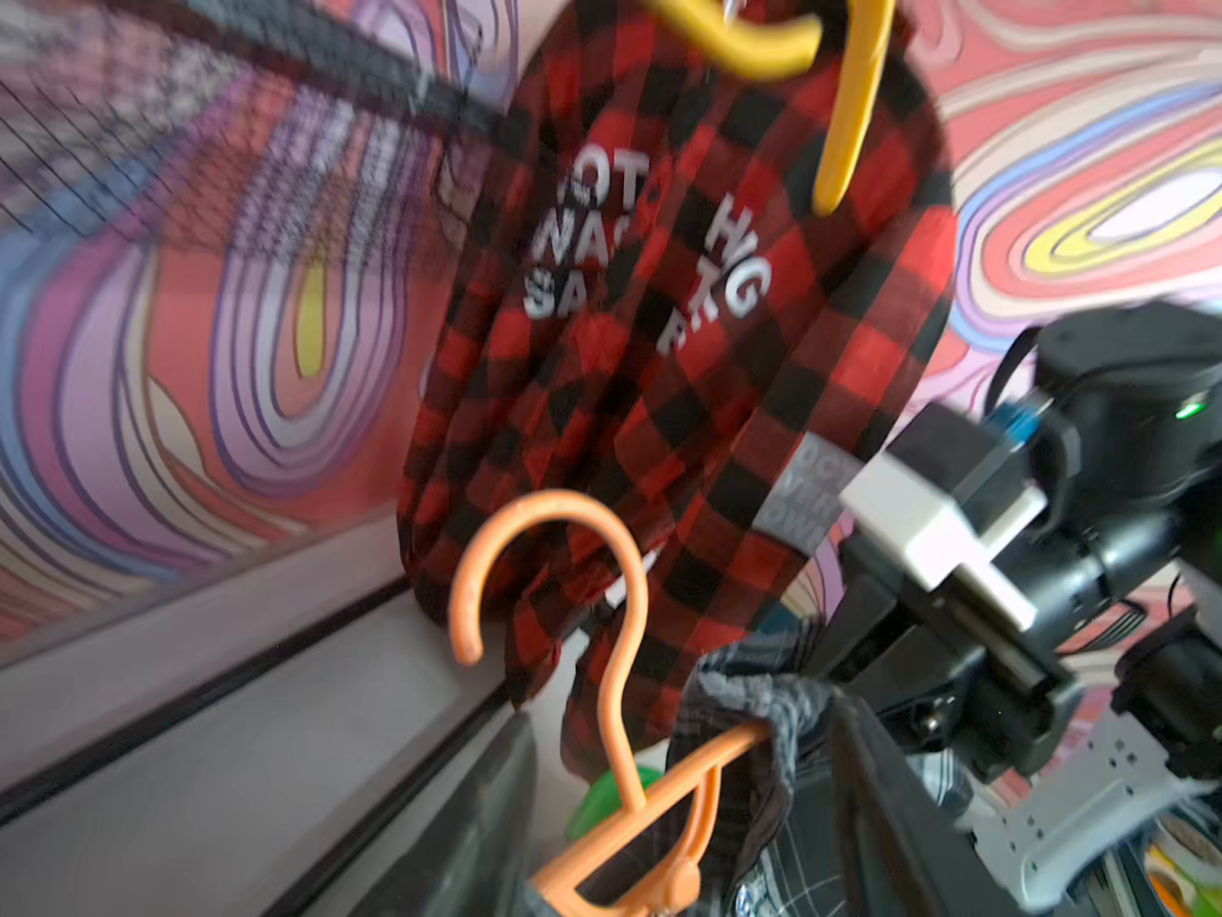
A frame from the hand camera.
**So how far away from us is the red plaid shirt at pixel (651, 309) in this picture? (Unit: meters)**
about 0.415 metres

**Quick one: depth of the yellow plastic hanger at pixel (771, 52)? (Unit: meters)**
about 0.120 metres

